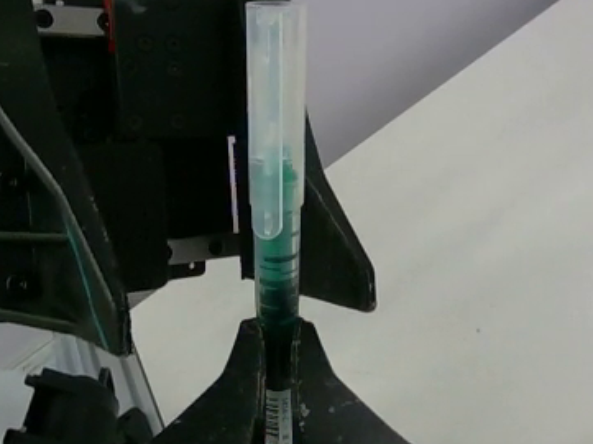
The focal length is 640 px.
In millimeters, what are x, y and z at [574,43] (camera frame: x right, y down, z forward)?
(310, -199, 726)

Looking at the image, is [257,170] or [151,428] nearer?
[257,170]

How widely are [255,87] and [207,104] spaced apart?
11.3 centimetres

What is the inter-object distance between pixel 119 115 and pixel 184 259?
0.055 metres

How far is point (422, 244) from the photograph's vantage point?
60.8 cm

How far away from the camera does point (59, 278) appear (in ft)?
0.527

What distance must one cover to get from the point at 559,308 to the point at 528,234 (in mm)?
87

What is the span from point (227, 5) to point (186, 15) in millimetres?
16

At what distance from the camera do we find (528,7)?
863 mm

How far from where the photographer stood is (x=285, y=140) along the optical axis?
117 millimetres

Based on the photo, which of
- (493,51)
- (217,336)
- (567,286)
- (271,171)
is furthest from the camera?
(493,51)

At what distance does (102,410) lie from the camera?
0.468 meters

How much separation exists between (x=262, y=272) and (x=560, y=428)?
0.372 m

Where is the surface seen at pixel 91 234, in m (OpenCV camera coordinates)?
(-0.048, 0.003, 0.148)

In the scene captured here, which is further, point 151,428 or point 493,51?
point 493,51

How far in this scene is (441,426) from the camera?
0.465 m

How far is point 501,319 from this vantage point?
0.508 metres

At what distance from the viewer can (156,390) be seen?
2.055ft

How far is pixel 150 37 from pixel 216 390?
14.3cm

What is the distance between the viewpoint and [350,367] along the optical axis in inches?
21.28

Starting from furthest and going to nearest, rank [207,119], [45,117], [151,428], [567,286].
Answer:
[151,428] → [567,286] → [207,119] → [45,117]

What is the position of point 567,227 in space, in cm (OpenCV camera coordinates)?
(22.9, 0.5, 54.4)

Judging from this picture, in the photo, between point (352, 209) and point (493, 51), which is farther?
point (493, 51)
